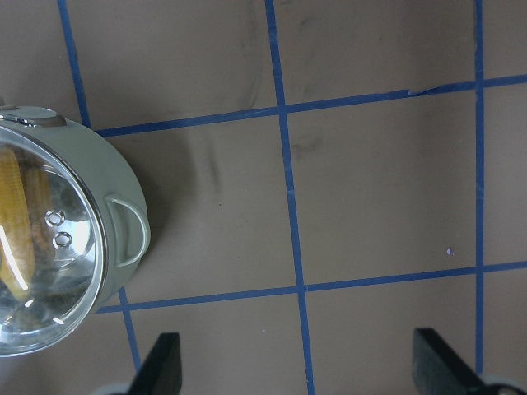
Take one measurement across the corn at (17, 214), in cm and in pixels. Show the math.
Physical span ≈ 15.2 cm
Edges: (17, 162), (17, 299)
Span in the image = 299 - 162 = 137 px
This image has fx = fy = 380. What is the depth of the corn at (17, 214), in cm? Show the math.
Depth = focal length × physical span / span in the image = 380 × 15.2 / 137 = 42.2 cm
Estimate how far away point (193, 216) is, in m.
0.497
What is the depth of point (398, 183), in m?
0.482
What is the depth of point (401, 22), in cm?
44.1
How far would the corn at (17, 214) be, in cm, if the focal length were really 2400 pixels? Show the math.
Depth = focal length × physical span / span in the image = 2400 × 15.2 / 137 = 266.3 cm
